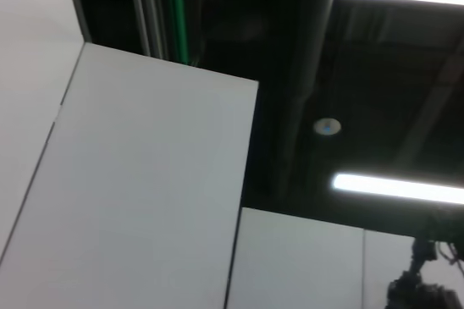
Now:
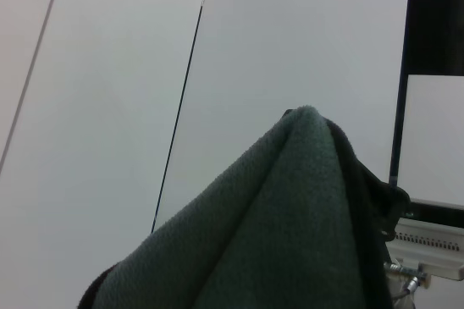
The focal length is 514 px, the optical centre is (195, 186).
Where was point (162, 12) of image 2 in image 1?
[8, 125]
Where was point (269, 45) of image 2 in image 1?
[118, 171]
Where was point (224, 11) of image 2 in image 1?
[76, 130]
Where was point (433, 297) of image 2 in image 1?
out of view
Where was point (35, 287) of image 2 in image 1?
out of view
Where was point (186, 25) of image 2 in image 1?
[34, 139]
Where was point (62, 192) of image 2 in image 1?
out of view
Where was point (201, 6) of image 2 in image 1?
[54, 122]
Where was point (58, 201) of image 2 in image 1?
out of view
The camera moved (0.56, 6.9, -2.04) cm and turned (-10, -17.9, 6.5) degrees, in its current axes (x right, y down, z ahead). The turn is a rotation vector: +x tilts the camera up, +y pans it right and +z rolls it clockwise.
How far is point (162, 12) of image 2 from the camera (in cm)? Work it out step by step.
Same point in image 1: (8, 125)
Lens distortion: small
Corrected for the turn = (8, 125) rotated by (10, 17.9, -6.5) degrees = (163, 50)
Shift in y = 50 − 12 = 38 px
Pixels from centre = 50 − 186 = -136 px
Depth = (focal length × move down − pixels from centre × move ahead) ÷ shift = (514 × 6.9 − (-136) × (-2.04)) ÷ 38 = (3546.6 − 277.44) ÷ 38 = 3269.16 ÷ 38 = 86.0 cm
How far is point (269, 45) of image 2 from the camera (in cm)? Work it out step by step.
Same point in image 1: (118, 171)
Lens distortion: small
Corrected for the turn = (118, 171) rotated by (10, 17.9, -6.5) degrees = (274, 79)
Shift in y = 79 − 45 = 34 px
Pixels from centre = 79 − 186 = -107 px
Depth = (focal length × move down − pixels from centre × move ahead) ÷ shift = (514 × 6.9 − (-107) × (-2.04)) ÷ 34 = (3546.6 − 218.28) ÷ 34 = 3328.32 ÷ 34 = 97.9 cm
